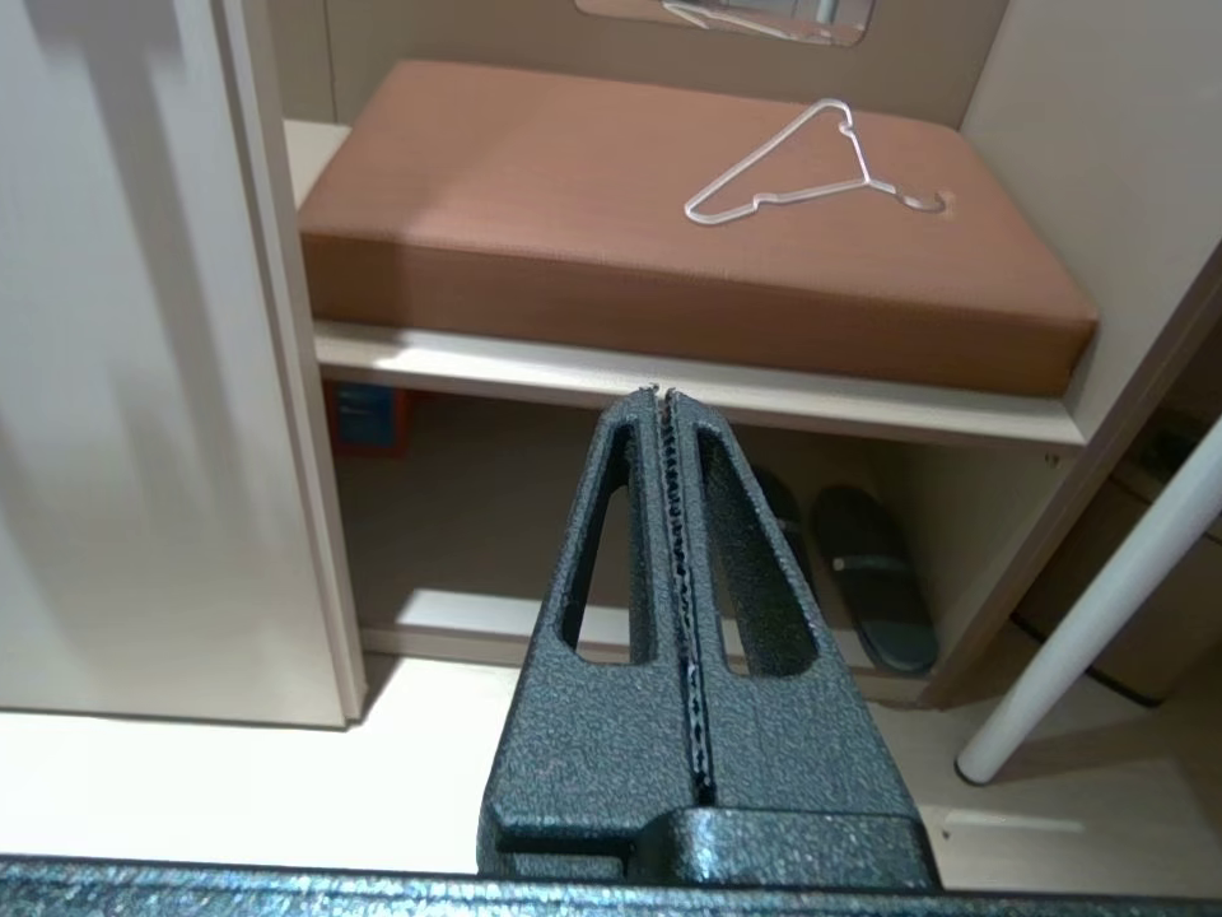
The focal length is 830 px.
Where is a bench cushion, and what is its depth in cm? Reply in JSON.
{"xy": [654, 215], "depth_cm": 71.8}
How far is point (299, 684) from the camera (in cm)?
82.4
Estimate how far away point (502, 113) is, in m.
0.855
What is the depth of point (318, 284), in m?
0.689
